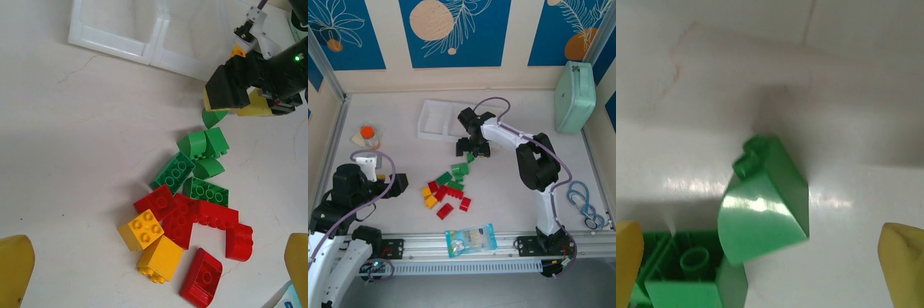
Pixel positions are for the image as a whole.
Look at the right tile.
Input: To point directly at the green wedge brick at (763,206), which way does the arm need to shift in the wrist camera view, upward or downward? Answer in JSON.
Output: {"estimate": "up"}
